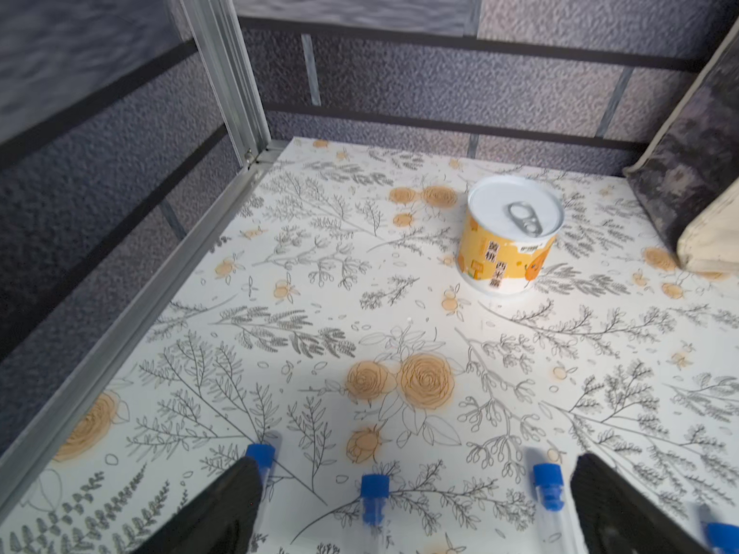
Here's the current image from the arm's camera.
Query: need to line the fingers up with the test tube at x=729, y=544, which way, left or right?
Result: Right
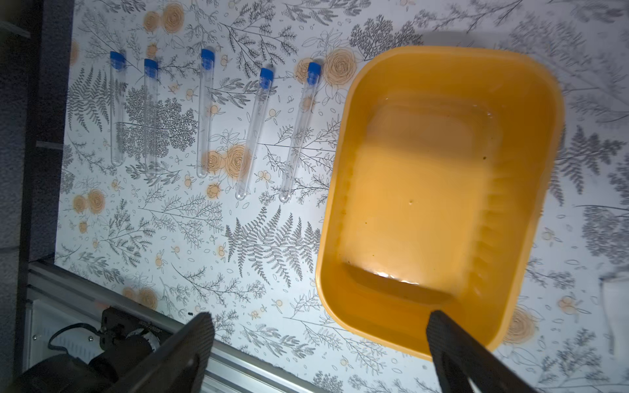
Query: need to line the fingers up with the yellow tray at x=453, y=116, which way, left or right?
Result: Right
